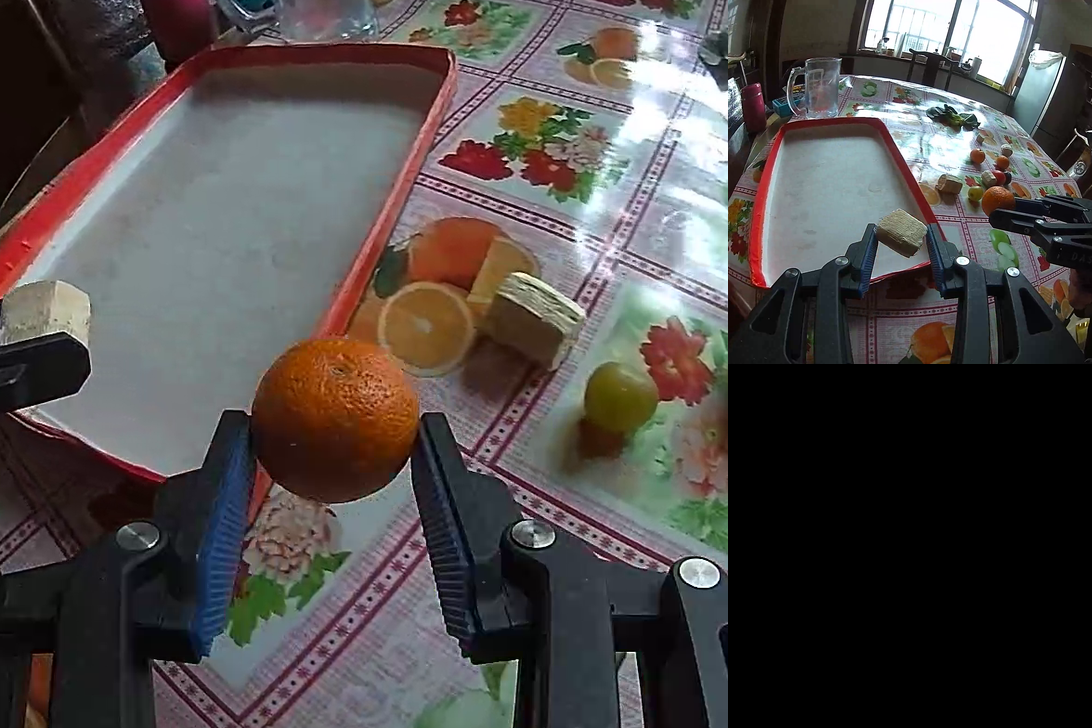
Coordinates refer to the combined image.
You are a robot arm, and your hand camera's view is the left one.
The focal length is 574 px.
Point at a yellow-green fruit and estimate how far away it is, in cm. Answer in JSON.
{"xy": [619, 396], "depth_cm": 17.4}
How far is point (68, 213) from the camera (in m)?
0.330
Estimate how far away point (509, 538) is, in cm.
7.6
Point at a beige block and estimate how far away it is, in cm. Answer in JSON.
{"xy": [538, 316], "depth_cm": 19.8}
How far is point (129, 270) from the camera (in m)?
0.297
